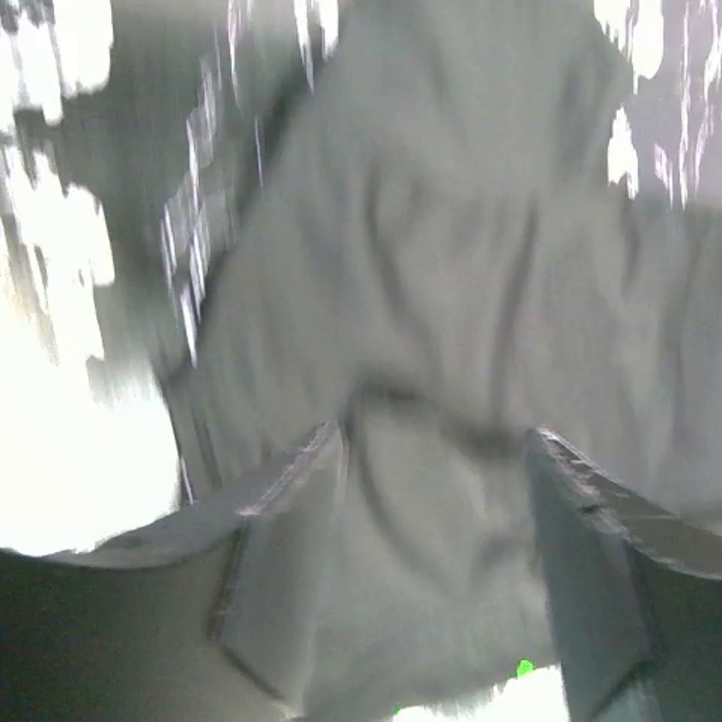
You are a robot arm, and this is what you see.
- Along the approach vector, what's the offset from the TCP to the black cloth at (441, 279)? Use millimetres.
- 141mm
